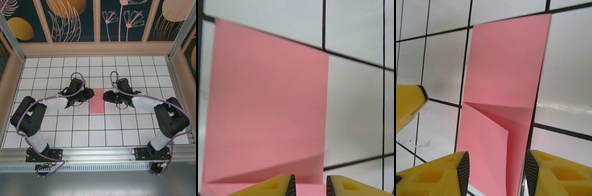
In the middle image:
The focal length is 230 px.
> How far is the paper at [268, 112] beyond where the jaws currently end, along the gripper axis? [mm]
68 millimetres forward.
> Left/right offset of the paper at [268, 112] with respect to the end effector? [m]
Should be 0.03 metres left.
